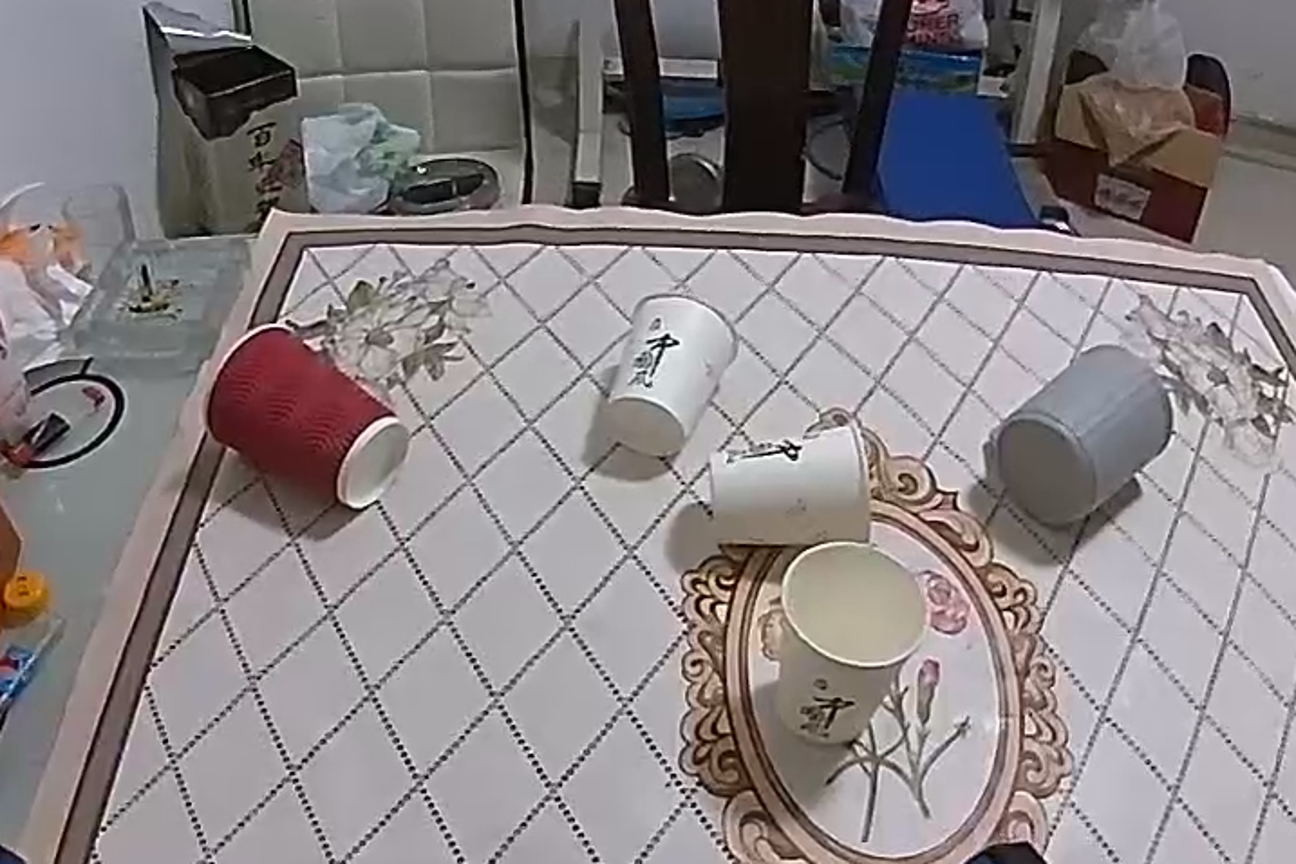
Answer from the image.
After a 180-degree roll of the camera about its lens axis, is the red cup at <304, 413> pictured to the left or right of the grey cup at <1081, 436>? Right.
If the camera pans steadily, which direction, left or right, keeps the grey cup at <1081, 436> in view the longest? Right.
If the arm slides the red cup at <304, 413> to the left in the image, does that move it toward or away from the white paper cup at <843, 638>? Away from.
